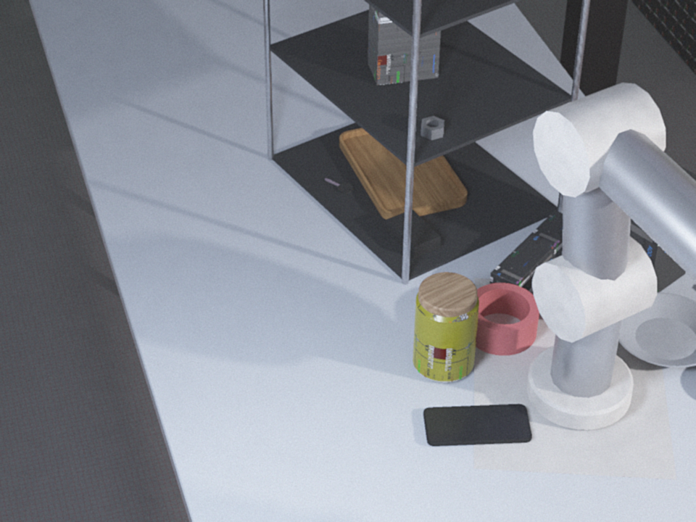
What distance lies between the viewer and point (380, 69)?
2.33 metres

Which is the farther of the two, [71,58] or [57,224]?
[57,224]

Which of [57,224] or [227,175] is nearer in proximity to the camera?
[227,175]

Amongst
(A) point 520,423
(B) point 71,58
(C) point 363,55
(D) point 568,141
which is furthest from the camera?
(B) point 71,58

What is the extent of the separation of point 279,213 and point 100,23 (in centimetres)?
66.3

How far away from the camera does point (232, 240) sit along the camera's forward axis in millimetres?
2407

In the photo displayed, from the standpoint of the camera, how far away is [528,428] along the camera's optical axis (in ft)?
6.88

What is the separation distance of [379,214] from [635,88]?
0.64 meters

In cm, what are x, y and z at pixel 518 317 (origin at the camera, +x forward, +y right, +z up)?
(227.2, 25.0, -8.2)

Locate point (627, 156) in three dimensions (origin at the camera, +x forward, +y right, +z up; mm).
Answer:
(1835, 331, 123)

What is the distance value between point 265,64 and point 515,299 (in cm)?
55.6

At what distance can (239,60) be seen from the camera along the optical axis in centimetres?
279.4

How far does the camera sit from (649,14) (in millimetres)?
4578

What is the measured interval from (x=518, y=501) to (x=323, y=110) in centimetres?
91.7

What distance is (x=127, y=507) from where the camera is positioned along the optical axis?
3.15m

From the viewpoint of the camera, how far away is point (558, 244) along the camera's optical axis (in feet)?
7.71

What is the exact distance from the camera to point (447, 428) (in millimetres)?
2095

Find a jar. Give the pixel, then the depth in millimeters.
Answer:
(445, 327), 2098 millimeters
